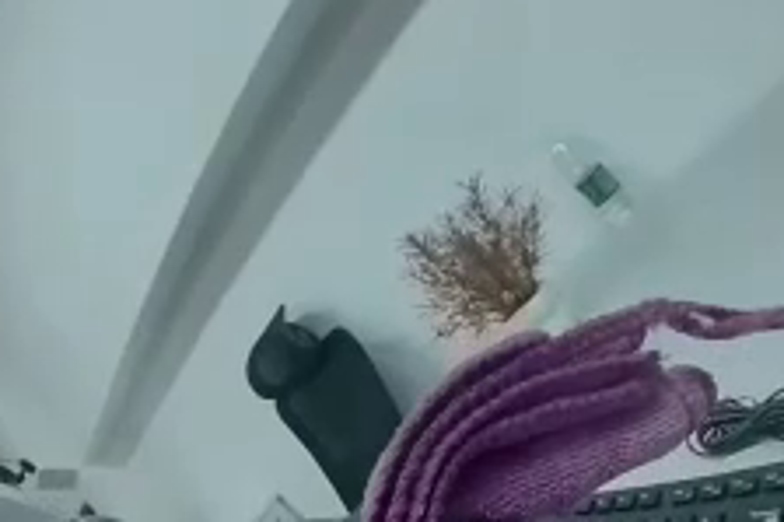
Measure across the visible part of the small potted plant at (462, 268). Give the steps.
True size ~ 19.4 cm
Edges: (417, 289), (545, 231)
Apparent size = sqrt((545 - 417)**2 + (289 - 231)**2) = 141 px
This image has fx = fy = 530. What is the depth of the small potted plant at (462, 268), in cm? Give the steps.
Distance from the camera = focal length * true size / apparent size = 530 * 19.4 / 141 = 72.9 cm
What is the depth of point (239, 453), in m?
1.88
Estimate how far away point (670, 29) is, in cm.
79.0
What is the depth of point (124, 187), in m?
1.32
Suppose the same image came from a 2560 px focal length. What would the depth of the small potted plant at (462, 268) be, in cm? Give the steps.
Distance from the camera = focal length * true size / apparent size = 2560 * 19.4 / 141 = 352.2 cm
